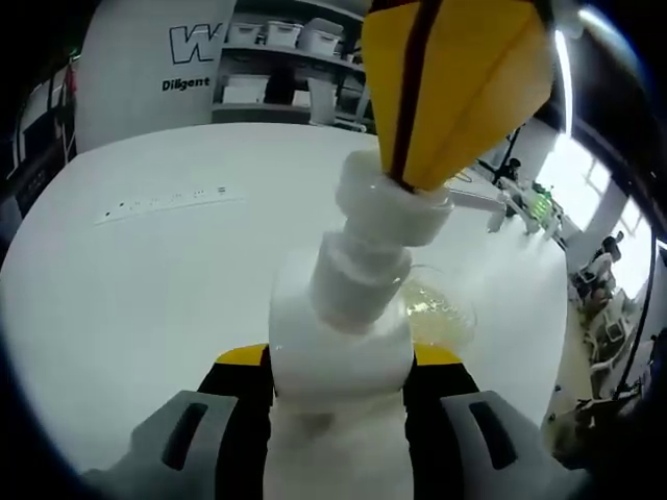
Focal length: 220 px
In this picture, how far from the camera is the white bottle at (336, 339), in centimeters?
7.6 centimeters
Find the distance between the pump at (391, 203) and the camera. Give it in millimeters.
50 millimeters
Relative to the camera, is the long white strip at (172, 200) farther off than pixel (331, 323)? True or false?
True
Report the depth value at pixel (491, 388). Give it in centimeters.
18.5 centimeters
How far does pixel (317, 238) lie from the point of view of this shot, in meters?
0.312 meters
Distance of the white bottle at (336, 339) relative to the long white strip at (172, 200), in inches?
14.5 inches
